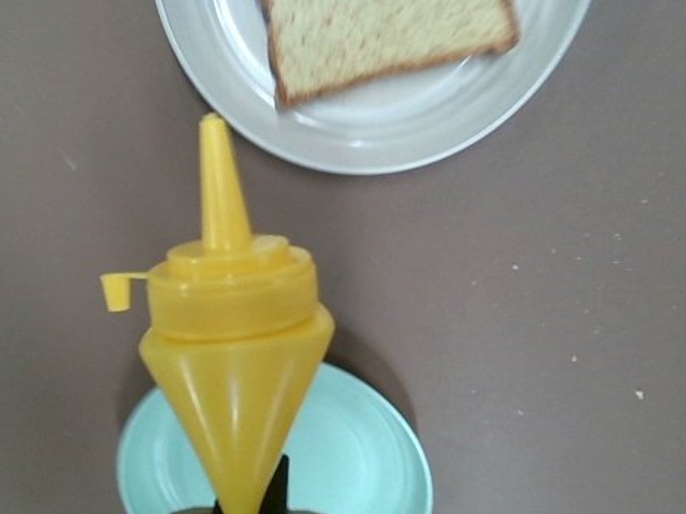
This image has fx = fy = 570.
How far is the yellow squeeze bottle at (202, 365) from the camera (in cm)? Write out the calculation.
Real size ≈ 3.7 cm
Edge pixels: (140, 349), (305, 394)
Size in pixels = √((305 - 140)² + (394 - 349)²) = 171 px
Depth = focal length · real size / size in pixels = 570 · 3.7 / 171 = 12.3 cm
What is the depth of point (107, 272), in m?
0.344
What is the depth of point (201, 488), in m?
0.384
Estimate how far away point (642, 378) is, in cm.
33.3
